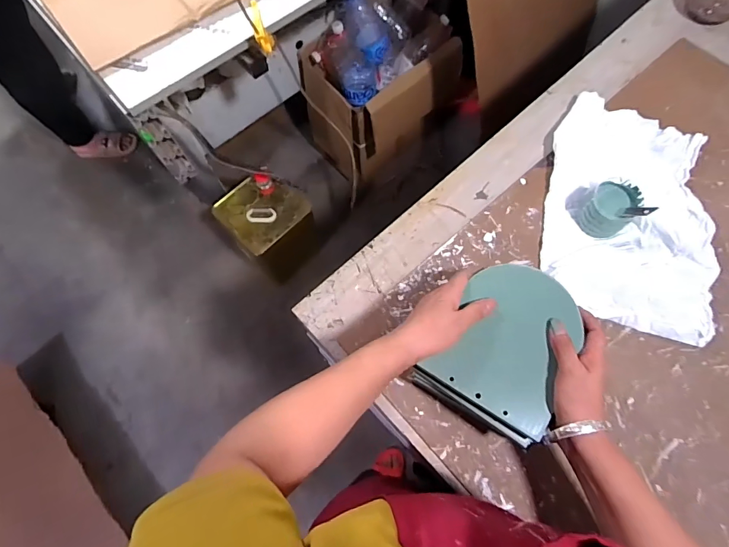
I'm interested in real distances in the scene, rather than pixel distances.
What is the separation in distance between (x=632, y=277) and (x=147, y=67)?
909mm

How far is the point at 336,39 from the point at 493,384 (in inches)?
49.95

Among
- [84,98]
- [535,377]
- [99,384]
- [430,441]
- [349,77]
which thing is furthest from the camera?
[84,98]

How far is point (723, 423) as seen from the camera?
0.510 metres

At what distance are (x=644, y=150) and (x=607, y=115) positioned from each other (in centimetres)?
8.4

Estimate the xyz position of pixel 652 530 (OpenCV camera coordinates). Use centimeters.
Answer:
(25.1, 22.4, 36.3)

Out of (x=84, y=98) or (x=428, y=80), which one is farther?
(x=84, y=98)

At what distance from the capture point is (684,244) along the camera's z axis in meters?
0.573

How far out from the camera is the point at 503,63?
1.159 metres

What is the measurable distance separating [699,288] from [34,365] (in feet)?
5.987

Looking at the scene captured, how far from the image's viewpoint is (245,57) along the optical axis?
89.3cm

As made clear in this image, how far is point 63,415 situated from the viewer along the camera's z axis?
1.422 m

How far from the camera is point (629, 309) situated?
1.849 ft

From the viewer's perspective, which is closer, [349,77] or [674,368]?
[674,368]

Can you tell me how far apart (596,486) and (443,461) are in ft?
0.562

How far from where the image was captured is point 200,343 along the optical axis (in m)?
1.498

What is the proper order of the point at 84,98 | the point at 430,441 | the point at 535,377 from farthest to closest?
the point at 84,98 > the point at 430,441 > the point at 535,377

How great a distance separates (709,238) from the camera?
56.1cm

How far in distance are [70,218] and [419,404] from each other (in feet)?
5.842

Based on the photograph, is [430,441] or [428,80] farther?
[428,80]

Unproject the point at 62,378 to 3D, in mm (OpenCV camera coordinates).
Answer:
(-1058, 369, 1458)

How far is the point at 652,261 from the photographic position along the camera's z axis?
573mm

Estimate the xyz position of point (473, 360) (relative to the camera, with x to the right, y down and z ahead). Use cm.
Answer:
(12.0, 9.6, 46.0)
